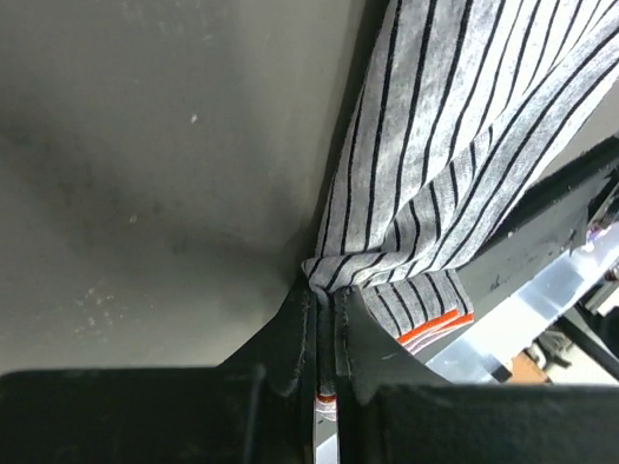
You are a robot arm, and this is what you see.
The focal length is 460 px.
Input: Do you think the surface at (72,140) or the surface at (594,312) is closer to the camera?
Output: The surface at (72,140).
